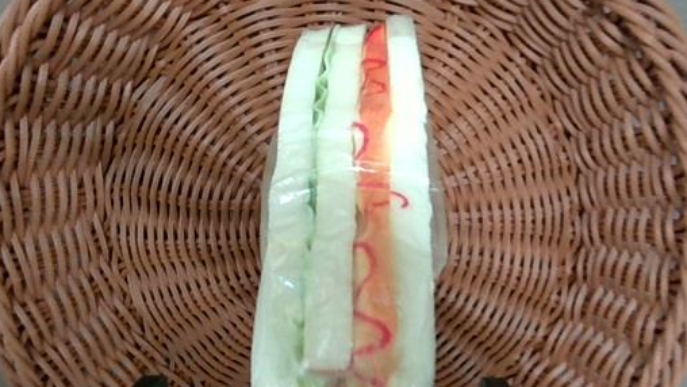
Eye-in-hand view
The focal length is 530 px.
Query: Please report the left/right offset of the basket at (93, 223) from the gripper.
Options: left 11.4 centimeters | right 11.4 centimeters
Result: left 11.4 centimeters
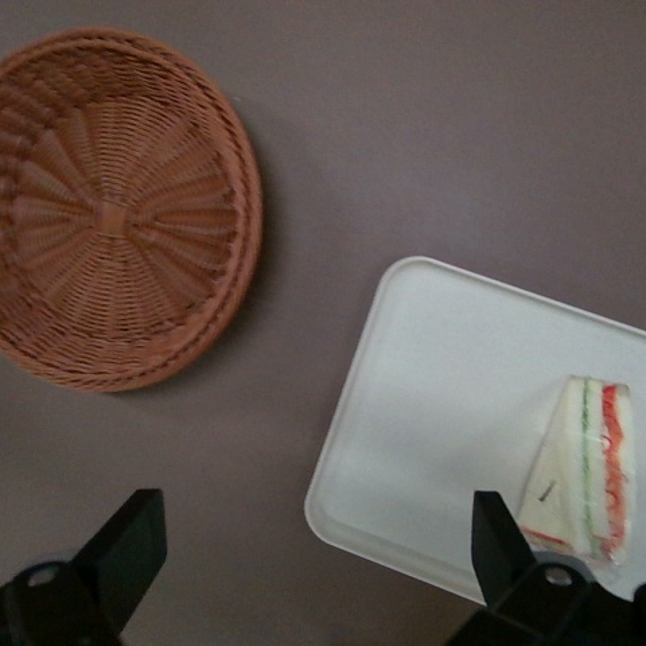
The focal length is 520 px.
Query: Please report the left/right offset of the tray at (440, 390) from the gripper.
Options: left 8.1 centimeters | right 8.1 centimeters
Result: right 8.1 centimeters
